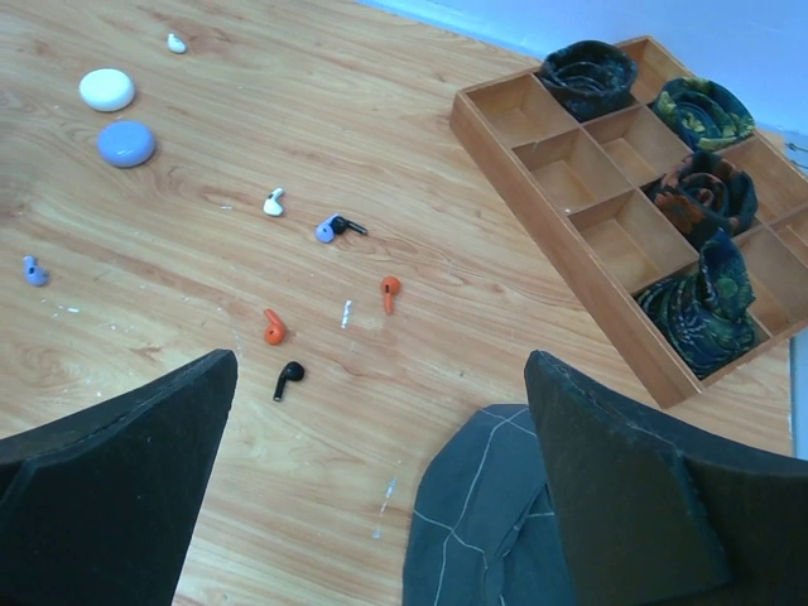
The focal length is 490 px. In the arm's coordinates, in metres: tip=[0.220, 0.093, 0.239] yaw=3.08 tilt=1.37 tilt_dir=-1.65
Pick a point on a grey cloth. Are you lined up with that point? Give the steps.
Grey cloth: at (484, 548)
Going straight down, the gripper lands at: (361, 483)
Offset right in the image ≈ 0.075 m
Offset up in the image ≈ -0.043 m
Image right, in the arm's axes = (cos(yaw), sin(yaw)) = (cos(3.08), sin(3.08)) = (-0.998, 0.062)
Image up, in the arm's axes = (-sin(yaw), cos(yaw)) = (-0.062, -0.998)
Move = offset right × image right + offset up × image up = 0.075 × (-0.998, 0.062) + (-0.043) × (-0.062, -0.998) = (-0.072, 0.048) m
Goal = tip + move = (0.220, 0.093) + (-0.072, 0.048) = (0.148, 0.141) m
Length of the move = √((-0.072)² + 0.048²) = 0.087 m
Lined up (within 0.02 m)? 0.087 ≥ 0.02, so no
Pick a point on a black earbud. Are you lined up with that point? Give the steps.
Black earbud: at (293, 373)
Going straight down, the gripper lands at: (361, 483)
Offset right in the image ≈ -0.056 m
Offset up in the image ≈ 0.080 m
Image right, in the arm's axes = (cos(yaw), sin(yaw)) = (cos(3.08), sin(3.08)) = (-0.998, 0.062)
Image up, in the arm's axes = (-sin(yaw), cos(yaw)) = (-0.062, -0.998)
Move = offset right × image right + offset up × image up = -0.056 × (-0.998, 0.062) + 0.080 × (-0.062, -0.998) = (0.051, -0.083) m
Goal = tip + move = (0.220, 0.093) + (0.051, -0.083) = (0.271, 0.010) m
Length of the move = √(0.051² + (-0.083)²) = 0.097 m
Lined up (within 0.02 m)? 0.097 ≥ 0.02, so no
